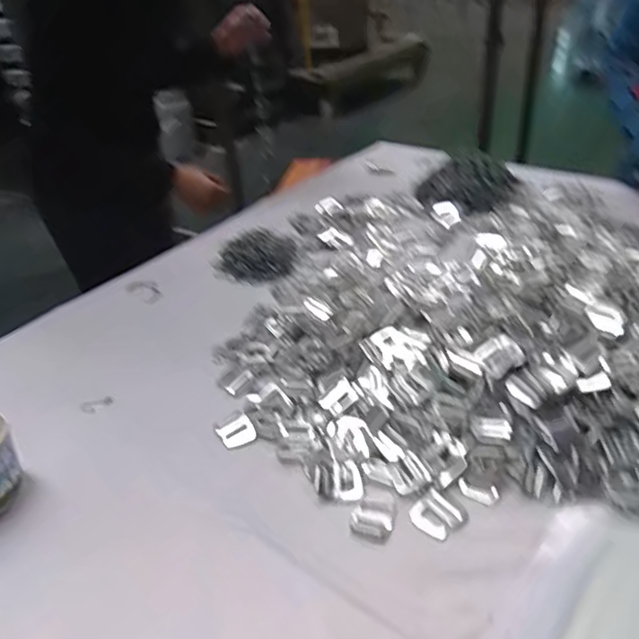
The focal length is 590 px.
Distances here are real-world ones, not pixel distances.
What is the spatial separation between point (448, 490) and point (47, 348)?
59.9 cm

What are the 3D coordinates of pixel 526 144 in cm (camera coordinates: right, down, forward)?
(75.2, -63.5, 214.9)

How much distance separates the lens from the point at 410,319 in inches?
26.98

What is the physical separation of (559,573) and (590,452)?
0.418 ft

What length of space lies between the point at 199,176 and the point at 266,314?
0.470m

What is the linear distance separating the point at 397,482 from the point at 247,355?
0.265 m

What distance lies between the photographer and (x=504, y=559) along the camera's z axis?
0.495 metres

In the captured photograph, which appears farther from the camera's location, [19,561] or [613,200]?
[613,200]

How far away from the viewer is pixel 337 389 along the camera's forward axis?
65.0cm

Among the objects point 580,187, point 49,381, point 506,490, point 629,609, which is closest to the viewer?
point 629,609

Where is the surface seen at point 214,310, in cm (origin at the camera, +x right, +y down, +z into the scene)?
(-16.0, -1.3, 89.8)

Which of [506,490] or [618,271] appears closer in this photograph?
[506,490]

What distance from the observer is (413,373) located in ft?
2.103

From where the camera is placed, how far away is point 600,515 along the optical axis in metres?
0.522

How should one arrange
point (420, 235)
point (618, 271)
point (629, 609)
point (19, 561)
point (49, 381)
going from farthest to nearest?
point (420, 235) → point (49, 381) → point (618, 271) → point (19, 561) → point (629, 609)

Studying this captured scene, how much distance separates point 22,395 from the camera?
82.0cm

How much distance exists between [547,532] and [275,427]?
28.2 centimetres

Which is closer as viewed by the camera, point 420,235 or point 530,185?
point 420,235

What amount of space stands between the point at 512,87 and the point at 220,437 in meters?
1.835

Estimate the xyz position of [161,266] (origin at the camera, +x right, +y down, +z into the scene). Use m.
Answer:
(-0.256, -0.085, 0.961)

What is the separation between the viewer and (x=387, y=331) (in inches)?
27.06

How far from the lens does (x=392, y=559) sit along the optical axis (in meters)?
0.505

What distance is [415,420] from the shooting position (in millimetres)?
602
